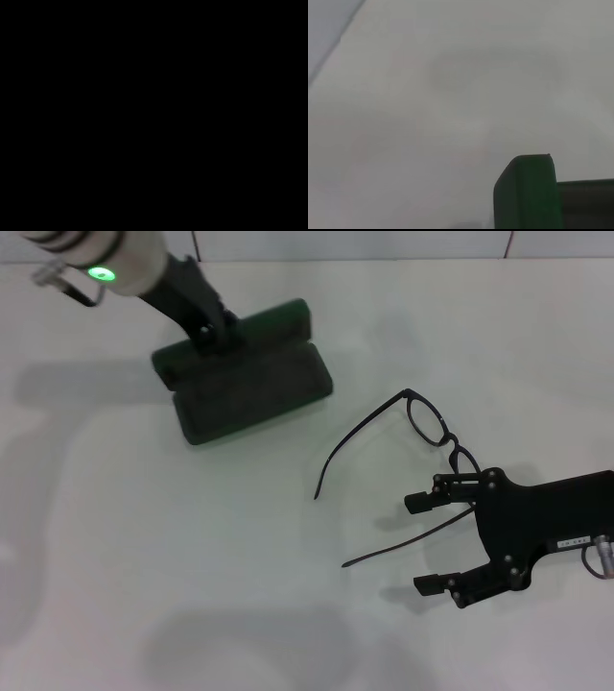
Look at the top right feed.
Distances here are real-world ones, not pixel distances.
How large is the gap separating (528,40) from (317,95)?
176 mm

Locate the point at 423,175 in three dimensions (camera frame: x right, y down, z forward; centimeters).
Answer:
(-2.7, 4.4, 33.7)

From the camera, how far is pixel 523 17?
0.391 m

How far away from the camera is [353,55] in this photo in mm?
393

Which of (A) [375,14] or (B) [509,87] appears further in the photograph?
(A) [375,14]

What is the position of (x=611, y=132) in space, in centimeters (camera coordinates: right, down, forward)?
(10.4, 1.3, 33.6)

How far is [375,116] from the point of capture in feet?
1.195

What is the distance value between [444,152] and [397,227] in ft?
0.205

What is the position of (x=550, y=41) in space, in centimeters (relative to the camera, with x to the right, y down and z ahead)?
(7.1, -5.8, 37.7)

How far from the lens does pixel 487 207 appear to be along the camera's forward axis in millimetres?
321

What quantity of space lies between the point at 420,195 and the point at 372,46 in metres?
0.139

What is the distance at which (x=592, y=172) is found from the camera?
1.066 feet

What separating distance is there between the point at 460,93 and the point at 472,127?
3.1 centimetres

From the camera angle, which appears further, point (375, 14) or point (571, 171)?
point (375, 14)

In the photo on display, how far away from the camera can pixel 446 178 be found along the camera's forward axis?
335mm

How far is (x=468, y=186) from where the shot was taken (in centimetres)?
33.0

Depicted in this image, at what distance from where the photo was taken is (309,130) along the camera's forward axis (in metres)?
0.366

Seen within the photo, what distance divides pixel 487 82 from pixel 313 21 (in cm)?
14.3

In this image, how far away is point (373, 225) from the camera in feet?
1.067

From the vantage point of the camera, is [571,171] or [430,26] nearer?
[571,171]

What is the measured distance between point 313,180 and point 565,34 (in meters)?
0.224
